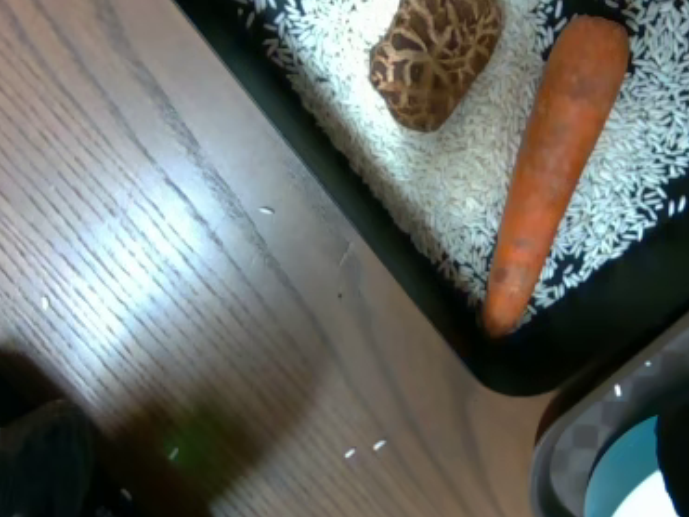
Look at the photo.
the depth at the black tray located at column 587, row 333?
26.1 centimeters.
Determine whether the carrot is narrower than 6 centimeters. Answer yes or no.
yes
Q: distance between the carrot located at column 587, row 58 and the black tray located at column 587, row 333?
Approximately 11.7 centimeters.
Measure longest side of the carrot.
I'd say 13.4 centimeters.
